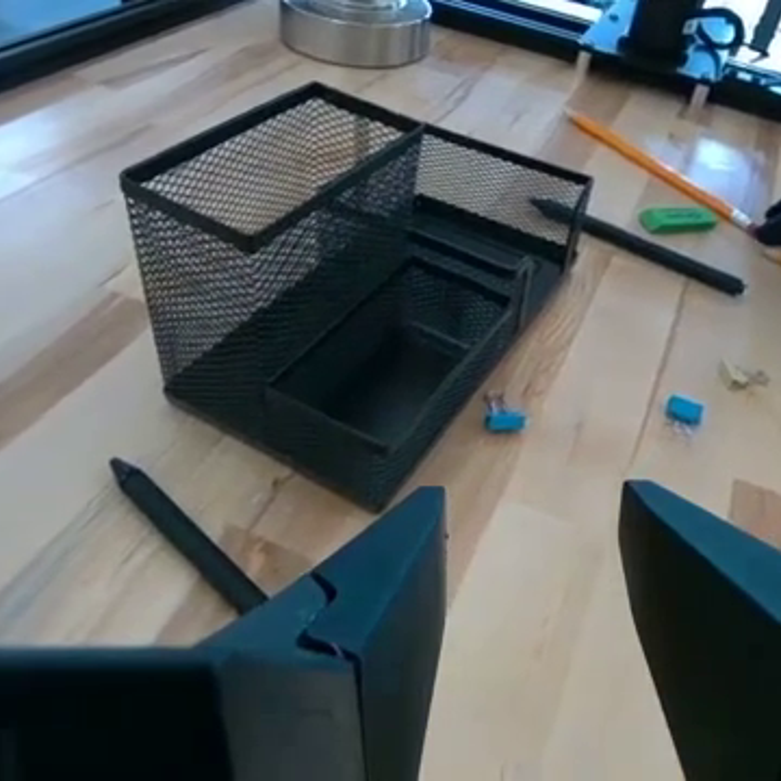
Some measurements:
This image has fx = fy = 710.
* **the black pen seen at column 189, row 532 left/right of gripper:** left
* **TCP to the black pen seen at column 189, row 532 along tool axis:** 11 centimetres
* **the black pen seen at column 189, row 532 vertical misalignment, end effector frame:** down 7 centimetres
